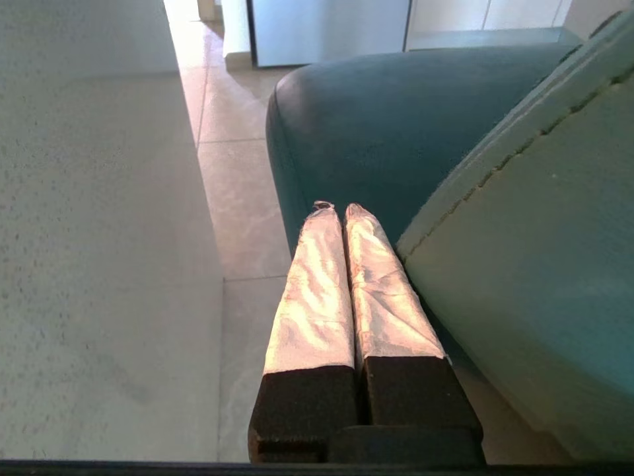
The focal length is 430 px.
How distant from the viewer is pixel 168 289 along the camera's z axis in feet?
1.615

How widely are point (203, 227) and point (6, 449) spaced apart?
60.5cm

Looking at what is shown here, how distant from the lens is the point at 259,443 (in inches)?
2.62

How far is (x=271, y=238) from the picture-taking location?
111.4 centimetres

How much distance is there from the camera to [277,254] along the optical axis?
107.6 cm

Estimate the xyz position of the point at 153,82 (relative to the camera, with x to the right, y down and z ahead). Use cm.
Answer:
(-18.1, -17.2, 47.1)

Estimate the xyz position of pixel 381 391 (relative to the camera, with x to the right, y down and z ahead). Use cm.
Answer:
(1.1, 2.6, 7.3)

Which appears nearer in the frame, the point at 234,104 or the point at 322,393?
the point at 322,393

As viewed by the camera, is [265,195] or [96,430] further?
[265,195]

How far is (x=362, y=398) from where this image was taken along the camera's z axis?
0.076 meters

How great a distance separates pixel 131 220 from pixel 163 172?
0.455 ft

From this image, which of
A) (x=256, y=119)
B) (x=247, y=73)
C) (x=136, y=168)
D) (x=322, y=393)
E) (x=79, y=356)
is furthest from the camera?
(x=247, y=73)

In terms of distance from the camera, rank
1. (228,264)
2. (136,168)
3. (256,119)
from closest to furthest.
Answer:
(136,168) → (228,264) → (256,119)

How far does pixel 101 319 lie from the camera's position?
295 millimetres

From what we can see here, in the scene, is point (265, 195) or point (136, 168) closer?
point (136, 168)

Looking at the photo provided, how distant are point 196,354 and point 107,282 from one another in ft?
1.144

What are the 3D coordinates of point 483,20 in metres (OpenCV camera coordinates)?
(0.731, -0.954, 1.898)

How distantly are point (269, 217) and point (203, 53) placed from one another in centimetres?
120.8

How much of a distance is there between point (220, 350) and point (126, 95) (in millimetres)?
620

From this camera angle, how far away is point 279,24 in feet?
5.503

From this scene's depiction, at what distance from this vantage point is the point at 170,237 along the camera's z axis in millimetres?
515

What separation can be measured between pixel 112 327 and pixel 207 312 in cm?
45.8

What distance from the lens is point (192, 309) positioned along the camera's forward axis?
0.628m
